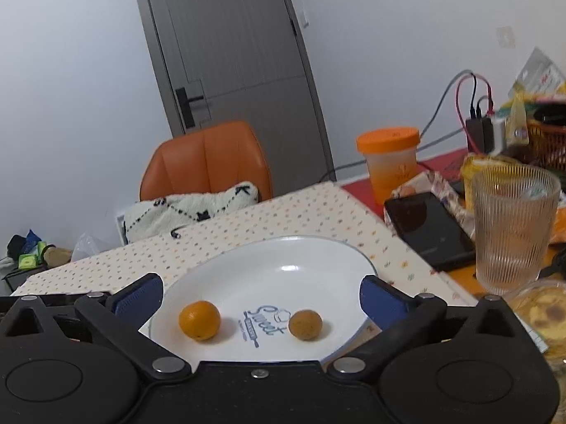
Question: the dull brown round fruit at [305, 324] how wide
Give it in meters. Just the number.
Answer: 0.028

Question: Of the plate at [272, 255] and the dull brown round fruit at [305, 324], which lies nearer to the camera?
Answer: dull brown round fruit

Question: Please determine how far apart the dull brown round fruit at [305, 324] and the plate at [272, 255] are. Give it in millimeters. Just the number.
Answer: 124

